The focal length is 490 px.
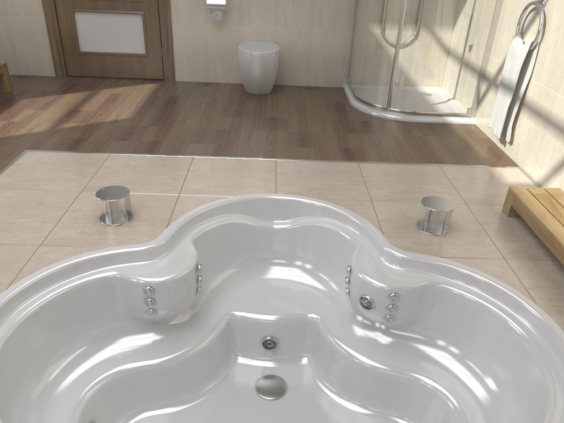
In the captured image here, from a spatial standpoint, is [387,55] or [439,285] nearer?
[439,285]

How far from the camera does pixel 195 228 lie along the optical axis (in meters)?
2.33

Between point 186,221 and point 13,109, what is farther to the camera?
point 13,109

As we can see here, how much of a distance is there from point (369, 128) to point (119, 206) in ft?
6.52

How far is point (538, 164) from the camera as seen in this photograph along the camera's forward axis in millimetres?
2813

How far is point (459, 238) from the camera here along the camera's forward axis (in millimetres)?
2262

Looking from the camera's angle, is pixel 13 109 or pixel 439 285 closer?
pixel 439 285

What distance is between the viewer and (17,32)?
4.21 meters

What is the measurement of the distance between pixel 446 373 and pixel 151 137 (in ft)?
7.39

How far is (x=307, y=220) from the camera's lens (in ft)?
8.21

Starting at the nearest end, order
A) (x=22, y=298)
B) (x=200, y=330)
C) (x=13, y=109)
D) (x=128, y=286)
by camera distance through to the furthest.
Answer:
(x=22, y=298) → (x=128, y=286) → (x=200, y=330) → (x=13, y=109)

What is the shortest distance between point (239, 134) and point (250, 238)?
3.40ft

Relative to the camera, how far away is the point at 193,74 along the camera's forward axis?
173 inches

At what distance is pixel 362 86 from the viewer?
387 centimetres

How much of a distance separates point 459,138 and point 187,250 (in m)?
2.19

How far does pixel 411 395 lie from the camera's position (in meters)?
2.08

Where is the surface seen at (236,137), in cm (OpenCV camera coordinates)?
(-30, -50, 327)

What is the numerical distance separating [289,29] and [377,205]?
233cm

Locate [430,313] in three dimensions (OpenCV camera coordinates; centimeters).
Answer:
(64, 44, 211)

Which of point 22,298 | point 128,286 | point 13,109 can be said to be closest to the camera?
point 22,298

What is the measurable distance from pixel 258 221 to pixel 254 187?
0.21 m

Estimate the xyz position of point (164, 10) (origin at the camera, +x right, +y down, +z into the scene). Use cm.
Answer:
(-99, -170, 412)

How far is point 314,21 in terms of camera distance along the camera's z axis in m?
4.18
